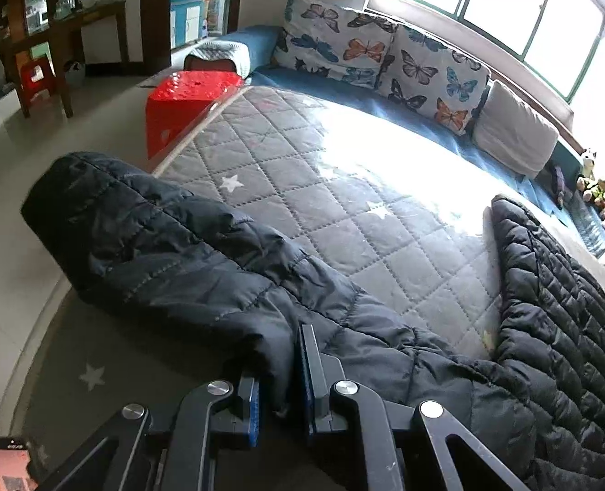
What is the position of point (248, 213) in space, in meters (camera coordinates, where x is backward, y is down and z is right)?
(-0.291, -0.035, -0.057)

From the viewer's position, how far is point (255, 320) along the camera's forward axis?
0.380ft

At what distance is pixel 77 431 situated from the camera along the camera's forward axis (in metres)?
0.131

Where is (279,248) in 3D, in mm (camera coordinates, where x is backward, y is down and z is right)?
(-171, 2, -14)

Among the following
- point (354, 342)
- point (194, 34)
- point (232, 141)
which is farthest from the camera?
point (194, 34)

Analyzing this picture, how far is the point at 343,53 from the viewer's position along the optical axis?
1.320 metres

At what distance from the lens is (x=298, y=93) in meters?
0.478

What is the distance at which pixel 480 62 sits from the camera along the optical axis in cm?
117.1

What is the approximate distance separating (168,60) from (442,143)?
2.513m

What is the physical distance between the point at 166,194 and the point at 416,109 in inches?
64.65

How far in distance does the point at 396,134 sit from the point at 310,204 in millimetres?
262

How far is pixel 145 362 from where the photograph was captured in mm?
183

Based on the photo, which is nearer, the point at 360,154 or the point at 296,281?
the point at 296,281

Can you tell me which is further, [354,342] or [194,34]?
[194,34]

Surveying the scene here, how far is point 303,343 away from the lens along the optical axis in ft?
0.348

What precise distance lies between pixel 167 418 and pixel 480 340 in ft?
1.038

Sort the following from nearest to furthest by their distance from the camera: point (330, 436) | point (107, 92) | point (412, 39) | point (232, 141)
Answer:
point (330, 436), point (232, 141), point (412, 39), point (107, 92)

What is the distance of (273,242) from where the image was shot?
0.568 feet

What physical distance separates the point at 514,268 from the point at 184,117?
0.985 metres

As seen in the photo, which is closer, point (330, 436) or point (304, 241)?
point (330, 436)

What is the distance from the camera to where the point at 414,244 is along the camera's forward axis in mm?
313

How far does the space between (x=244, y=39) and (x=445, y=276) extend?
1.415 meters

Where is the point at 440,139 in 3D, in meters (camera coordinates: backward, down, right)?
(-1.264, -0.556, 0.726)
